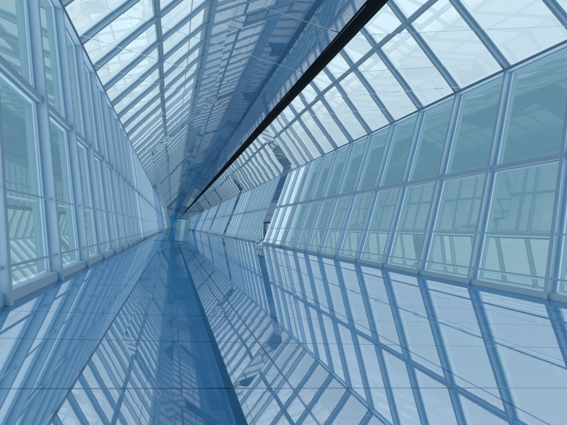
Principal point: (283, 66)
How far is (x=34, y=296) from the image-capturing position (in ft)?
14.5

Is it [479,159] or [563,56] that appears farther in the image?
[563,56]

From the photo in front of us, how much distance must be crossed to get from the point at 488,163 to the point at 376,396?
27.9 feet

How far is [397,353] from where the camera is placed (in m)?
3.09

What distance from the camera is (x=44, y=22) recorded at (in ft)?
97.5

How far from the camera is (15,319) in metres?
3.41

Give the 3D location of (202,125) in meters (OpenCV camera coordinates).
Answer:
(-2.66, 1.95, 15.39)

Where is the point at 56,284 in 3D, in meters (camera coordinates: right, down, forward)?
(-2.60, 2.49, 5.36)

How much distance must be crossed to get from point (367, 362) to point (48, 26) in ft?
101

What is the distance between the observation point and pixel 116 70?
11925 mm

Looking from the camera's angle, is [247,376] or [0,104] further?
[0,104]

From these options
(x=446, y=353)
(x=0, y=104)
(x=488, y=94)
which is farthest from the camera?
(x=488, y=94)

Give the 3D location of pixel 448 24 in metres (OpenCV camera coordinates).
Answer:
(2.51, -0.64, 7.11)

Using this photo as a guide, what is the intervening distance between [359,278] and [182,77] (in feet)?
18.9

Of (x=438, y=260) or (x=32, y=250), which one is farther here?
(x=438, y=260)

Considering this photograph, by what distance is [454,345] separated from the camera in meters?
3.45

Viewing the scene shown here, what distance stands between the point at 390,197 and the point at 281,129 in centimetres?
2266

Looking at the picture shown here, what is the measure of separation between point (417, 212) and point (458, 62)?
2822 centimetres

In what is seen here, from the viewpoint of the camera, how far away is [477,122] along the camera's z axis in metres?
42.8

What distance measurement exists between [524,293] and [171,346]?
675 cm

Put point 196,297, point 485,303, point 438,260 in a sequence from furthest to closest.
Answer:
point 438,260
point 485,303
point 196,297

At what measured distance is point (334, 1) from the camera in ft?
20.3

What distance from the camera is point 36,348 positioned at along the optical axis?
8.80 ft
